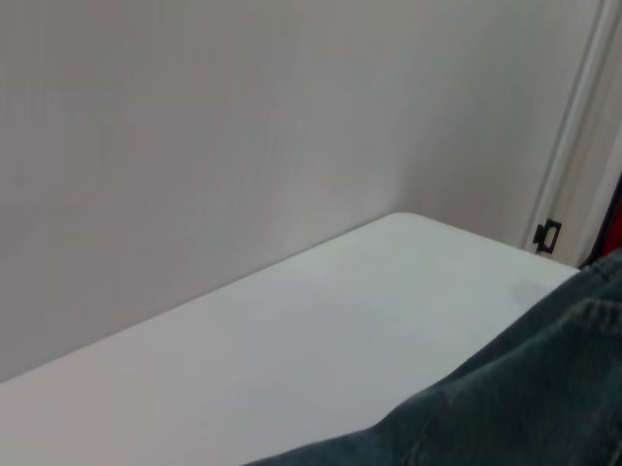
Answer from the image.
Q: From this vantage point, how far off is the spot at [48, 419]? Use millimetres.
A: 309 mm or so.
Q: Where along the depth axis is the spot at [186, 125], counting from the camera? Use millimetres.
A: 364 mm, roughly.
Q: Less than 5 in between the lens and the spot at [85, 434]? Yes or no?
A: No.
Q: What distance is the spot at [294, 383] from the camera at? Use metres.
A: I'd say 0.360 m.
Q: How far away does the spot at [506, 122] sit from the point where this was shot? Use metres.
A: That's 0.818 m.
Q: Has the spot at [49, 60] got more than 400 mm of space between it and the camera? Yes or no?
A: No.
